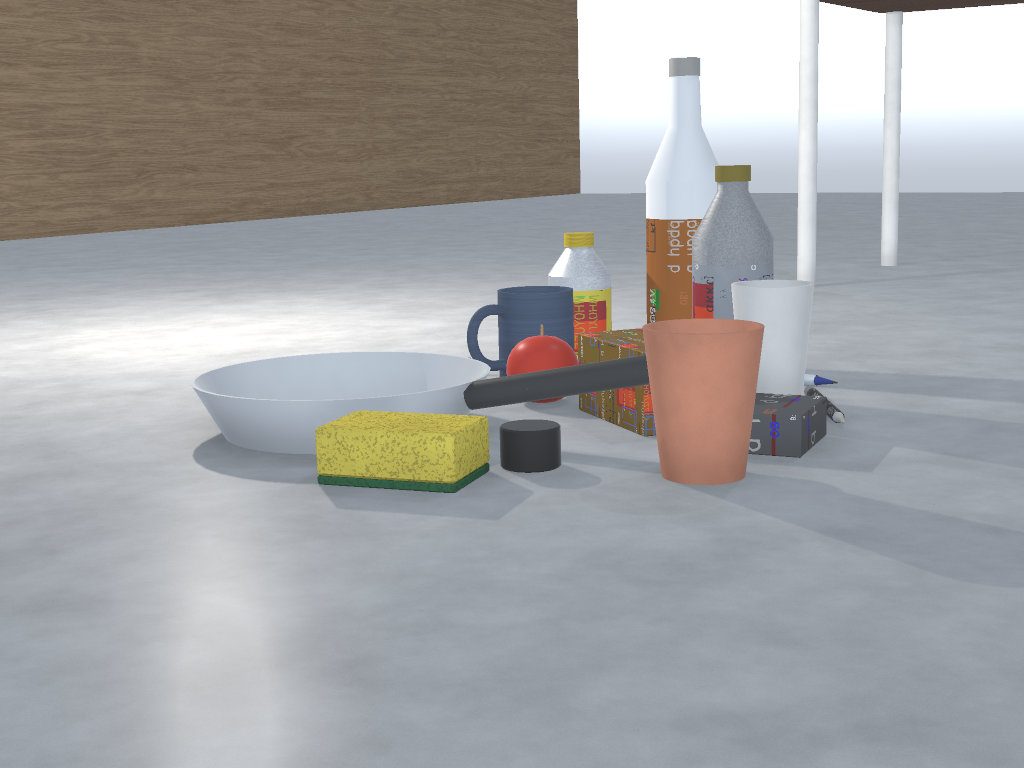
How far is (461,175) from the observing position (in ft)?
18.183

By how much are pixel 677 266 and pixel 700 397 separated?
0.443m

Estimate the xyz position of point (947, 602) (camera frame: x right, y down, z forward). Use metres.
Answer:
(0.210, 0.106, 0.662)

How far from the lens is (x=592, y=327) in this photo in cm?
135.5

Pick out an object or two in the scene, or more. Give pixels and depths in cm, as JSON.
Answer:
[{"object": "cup", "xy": [780, 329], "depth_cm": 106.8}]

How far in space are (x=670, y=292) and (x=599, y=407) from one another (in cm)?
23.3

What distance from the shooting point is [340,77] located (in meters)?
4.894

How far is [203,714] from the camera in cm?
55.2

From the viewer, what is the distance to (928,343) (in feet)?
4.881

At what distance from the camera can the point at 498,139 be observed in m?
5.740

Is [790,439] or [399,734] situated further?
[790,439]

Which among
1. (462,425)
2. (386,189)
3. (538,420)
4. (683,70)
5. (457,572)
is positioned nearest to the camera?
(457,572)

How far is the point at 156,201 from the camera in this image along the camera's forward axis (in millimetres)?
4235

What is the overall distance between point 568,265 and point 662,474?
46.8 centimetres

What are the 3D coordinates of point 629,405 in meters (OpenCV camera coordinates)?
(0.092, 0.017, 1.071)

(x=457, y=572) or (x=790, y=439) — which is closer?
(x=457, y=572)

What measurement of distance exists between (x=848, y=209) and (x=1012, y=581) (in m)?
3.755

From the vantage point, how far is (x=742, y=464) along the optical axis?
0.908 metres
